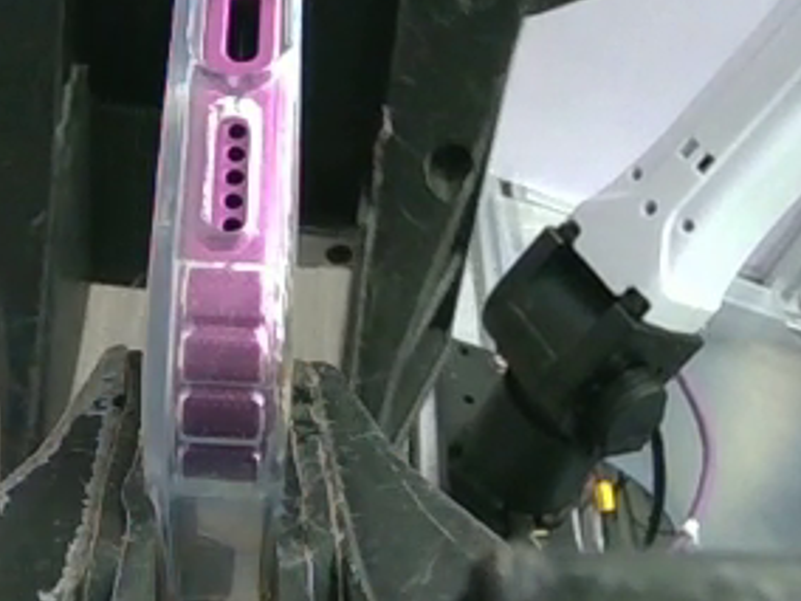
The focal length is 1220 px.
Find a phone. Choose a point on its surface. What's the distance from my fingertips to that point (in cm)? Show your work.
Where the fingertips would meet: pixel (221, 379), depth ≈ 14.9 cm
Phone: pixel (227, 156), depth ≈ 11.8 cm
Forward = object depth − fingertip depth = 11.8 − 14.9 = -3.1 cm
Right of the fingertips ≈ 0.1 cm
Down from the fingertips ≈ -2.5 cm
Distance = √(forward² + right² + down²) = √((-3.1)² + 0.1² + (-2.5)²) = 4.0 cm
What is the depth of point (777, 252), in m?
0.900
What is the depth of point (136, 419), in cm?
11.8
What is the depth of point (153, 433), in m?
0.115
